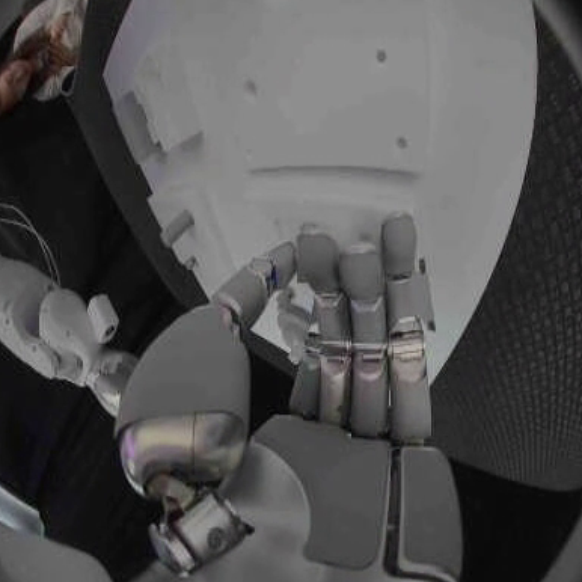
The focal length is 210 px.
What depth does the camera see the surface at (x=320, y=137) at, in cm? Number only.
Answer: 9.2
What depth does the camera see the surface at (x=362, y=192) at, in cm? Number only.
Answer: 10.5
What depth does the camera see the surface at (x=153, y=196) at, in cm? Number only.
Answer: 23.8
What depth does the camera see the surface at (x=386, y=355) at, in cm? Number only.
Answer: 8.5
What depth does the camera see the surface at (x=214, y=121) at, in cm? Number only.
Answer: 12.5
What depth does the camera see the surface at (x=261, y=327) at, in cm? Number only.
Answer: 32.2
